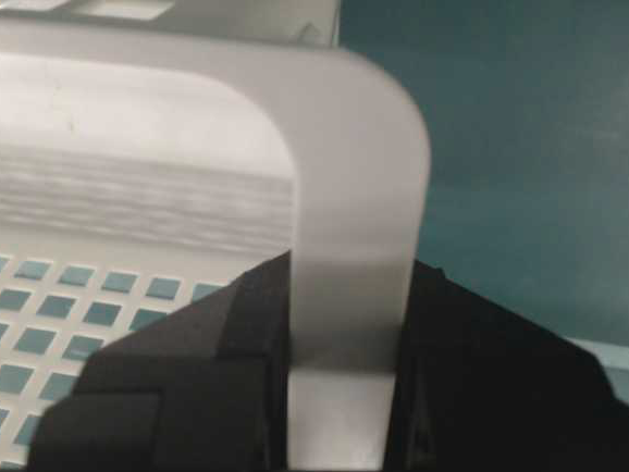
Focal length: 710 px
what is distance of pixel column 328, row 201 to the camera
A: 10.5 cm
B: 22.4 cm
A
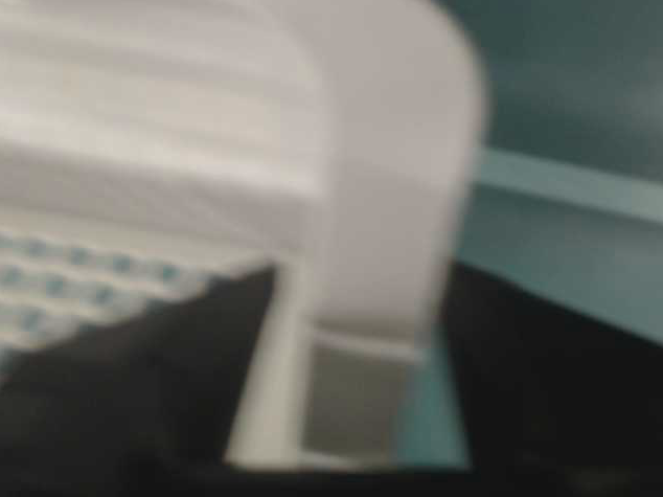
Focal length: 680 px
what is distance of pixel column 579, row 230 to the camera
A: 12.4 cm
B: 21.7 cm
B
